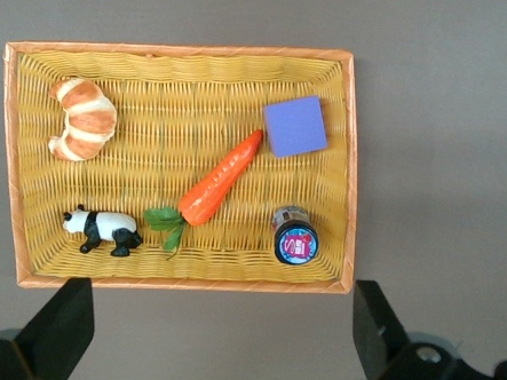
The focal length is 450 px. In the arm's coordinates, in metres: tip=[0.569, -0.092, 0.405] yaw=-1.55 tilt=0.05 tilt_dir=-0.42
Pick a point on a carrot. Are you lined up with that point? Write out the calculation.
Carrot: pixel (221, 177)
Spot straight below the gripper: (236, 176)
Error right in the picture ≈ -0.018 m
Error up in the picture ≈ -0.002 m
Picture right, in the arm's axes = (cos(yaw), sin(yaw)) = (cos(-1.55), sin(-1.55)) = (0.021, -1.000)
Picture up, in the arm's axes = (-sin(yaw), cos(yaw)) = (1.000, 0.021)
Move = error right × picture right + error up × picture up = -0.018 × (0.021, -1.000) + (-0.002) × (1.000, 0.021) = (-0.002, 0.018) m
Goal = tip + move = (0.569, -0.092) + (-0.002, 0.018) = (0.567, -0.074) m
Length of the move = √((-0.002)² + 0.018²) = 0.018 m
Lined up (within 0.02 m)? 0.018 < 0.02, so yes
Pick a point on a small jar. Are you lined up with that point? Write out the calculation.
Small jar: pixel (295, 237)
Spot straight below the gripper: (236, 176)
Error right in the picture ≈ 0.065 m
Error up in the picture ≈ -0.062 m
Picture right, in the arm's axes = (cos(yaw), sin(yaw)) = (cos(-1.55), sin(-1.55)) = (0.021, -1.000)
Picture up, in the arm's axes = (-sin(yaw), cos(yaw)) = (1.000, 0.021)
Move = error right × picture right + error up × picture up = 0.065 × (0.021, -1.000) + (-0.062) × (1.000, 0.021) = (-0.061, -0.066) m
Goal = tip + move = (0.569, -0.092) + (-0.061, -0.066) = (0.508, -0.158) m
Length of the move = √((-0.061)² + (-0.066)²) = 0.090 m
Lined up (within 0.02 m)? 0.090 ≥ 0.02, so no
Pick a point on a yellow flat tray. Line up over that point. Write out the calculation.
Yellow flat tray: pixel (179, 88)
Spot straight below the gripper: (236, 176)
Error right in the picture ≈ -0.070 m
Error up in the picture ≈ 0.108 m
Picture right, in the arm's axes = (cos(yaw), sin(yaw)) = (cos(-1.55), sin(-1.55)) = (0.021, -1.000)
Picture up, in the arm's axes = (-sin(yaw), cos(yaw)) = (1.000, 0.021)
Move = error right × picture right + error up × picture up = -0.070 × (0.021, -1.000) + 0.108 × (1.000, 0.021) = (0.107, 0.072) m
Goal = tip + move = (0.569, -0.092) + (0.107, 0.072) = (0.676, -0.020) m
Length of the move = √(0.107² + 0.072²) = 0.129 m
Already lined up (within 0.02 m)? 0.129 ≥ 0.02, so no
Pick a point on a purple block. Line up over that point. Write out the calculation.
Purple block: pixel (295, 126)
Spot straight below the gripper: (236, 176)
Error right in the picture ≈ 0.068 m
Error up in the picture ≈ 0.060 m
Picture right, in the arm's axes = (cos(yaw), sin(yaw)) = (cos(-1.55), sin(-1.55)) = (0.021, -1.000)
Picture up, in the arm's axes = (-sin(yaw), cos(yaw)) = (1.000, 0.021)
Move = error right × picture right + error up × picture up = 0.068 × (0.021, -1.000) + 0.060 × (1.000, 0.021) = (0.061, -0.067) m
Goal = tip + move = (0.569, -0.092) + (0.061, -0.067) = (0.630, -0.159) m
Length of the move = √(0.061² + (-0.067)²) = 0.091 m
Already lined up (within 0.02 m)? 0.091 ≥ 0.02, so no
